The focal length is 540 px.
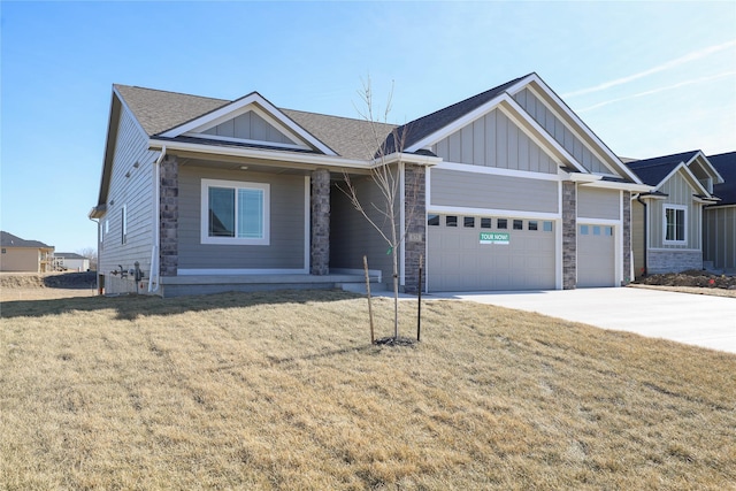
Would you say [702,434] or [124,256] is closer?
[702,434]

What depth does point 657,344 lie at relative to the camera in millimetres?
7559

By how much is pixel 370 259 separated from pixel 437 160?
129 inches

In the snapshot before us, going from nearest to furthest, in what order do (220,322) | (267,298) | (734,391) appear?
(734,391)
(220,322)
(267,298)

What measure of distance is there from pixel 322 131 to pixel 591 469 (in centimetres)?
1365

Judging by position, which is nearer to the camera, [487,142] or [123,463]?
[123,463]

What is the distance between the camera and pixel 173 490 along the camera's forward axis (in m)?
3.60

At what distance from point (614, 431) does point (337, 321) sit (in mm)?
4709

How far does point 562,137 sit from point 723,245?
41.7ft

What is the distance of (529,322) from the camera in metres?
8.77

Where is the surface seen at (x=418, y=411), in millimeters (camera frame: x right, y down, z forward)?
(472, 1564, 5117)

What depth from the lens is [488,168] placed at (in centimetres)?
1509

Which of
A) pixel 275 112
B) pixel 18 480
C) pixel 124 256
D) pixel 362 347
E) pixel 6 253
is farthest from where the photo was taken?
pixel 6 253

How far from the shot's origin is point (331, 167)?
14.0m

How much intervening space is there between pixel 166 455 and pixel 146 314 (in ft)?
18.3

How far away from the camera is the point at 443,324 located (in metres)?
8.50

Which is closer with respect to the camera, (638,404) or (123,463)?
(123,463)

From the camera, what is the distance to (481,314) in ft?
30.6

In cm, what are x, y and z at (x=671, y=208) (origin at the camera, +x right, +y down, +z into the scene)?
(1273, -155, 2277)

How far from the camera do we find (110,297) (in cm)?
1246

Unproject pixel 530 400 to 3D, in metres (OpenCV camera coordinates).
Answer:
(1.64, 1.56, 5.46)

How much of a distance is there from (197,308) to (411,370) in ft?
16.2

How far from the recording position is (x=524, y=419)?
16.4ft
